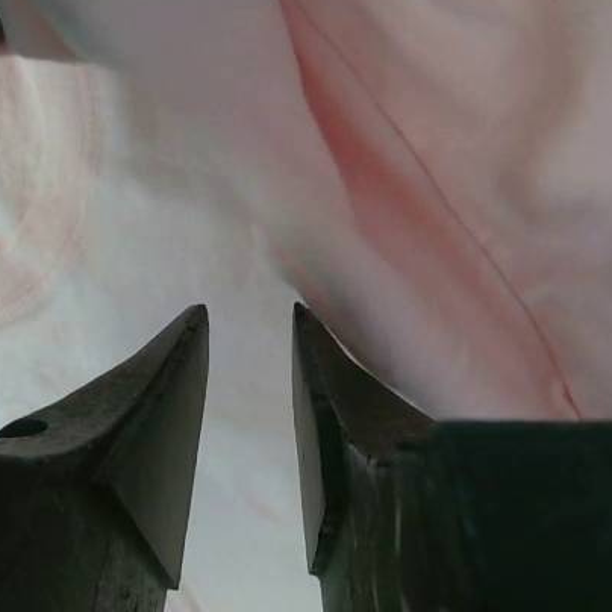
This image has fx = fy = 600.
1. fingertips—the pink cloth at [455, 100] distance?
2.8 in.
